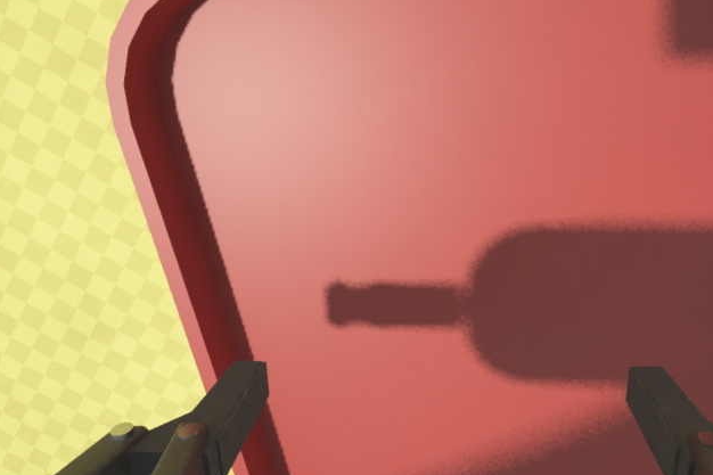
To center the tray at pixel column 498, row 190 on the gripper's axis, what sideways and vertical motion is required? (in inches) Leave out the unit. Positive means left and up.
[-0.7, +1.7]
Robot, is the spot at pixel column 646, row 81 under 8 inches from your finger tips? (Y/N)
Y
From the tips of the fingers, how far forward along the approach axis is the tray? (in inches) Leave out the unit.
1.8
